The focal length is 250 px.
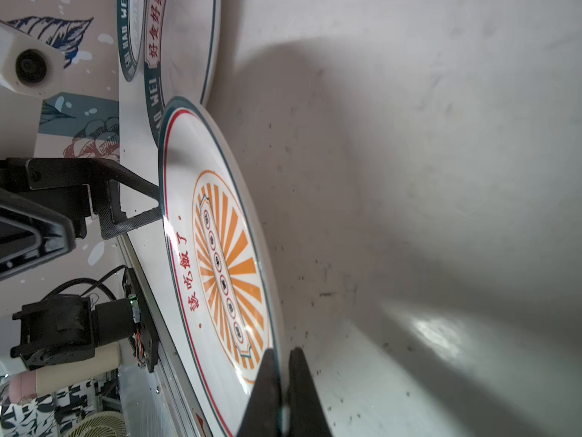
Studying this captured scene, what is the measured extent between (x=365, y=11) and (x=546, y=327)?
0.335ft

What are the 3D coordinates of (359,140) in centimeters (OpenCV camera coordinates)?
(2.5, -2.7, 9.5)

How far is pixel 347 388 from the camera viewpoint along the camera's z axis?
11.7 centimetres

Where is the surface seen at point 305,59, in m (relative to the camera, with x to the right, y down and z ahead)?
(0.006, -0.065, 0.111)

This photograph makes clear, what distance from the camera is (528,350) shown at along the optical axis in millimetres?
68

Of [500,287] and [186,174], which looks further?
[186,174]

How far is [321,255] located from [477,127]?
73mm

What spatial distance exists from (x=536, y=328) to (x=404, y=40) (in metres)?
0.08

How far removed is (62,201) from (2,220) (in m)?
0.10

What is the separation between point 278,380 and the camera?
0.08m

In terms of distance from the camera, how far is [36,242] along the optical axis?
0.386ft

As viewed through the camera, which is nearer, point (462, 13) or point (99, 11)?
point (462, 13)

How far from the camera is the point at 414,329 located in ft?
0.30

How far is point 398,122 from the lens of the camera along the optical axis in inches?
3.29

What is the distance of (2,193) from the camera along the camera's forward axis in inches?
4.49

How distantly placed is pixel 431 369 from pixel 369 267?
3.7cm

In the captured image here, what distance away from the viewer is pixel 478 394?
78 millimetres

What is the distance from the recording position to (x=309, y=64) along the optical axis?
0.11 meters

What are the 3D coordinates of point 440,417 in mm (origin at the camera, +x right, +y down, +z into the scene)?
(50, 63, 88)

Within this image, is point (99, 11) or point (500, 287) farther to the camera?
point (99, 11)

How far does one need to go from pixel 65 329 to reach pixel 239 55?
0.42 m

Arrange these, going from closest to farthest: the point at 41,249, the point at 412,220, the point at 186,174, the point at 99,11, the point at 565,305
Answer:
1. the point at 565,305
2. the point at 412,220
3. the point at 41,249
4. the point at 186,174
5. the point at 99,11

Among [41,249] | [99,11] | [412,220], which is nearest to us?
[412,220]
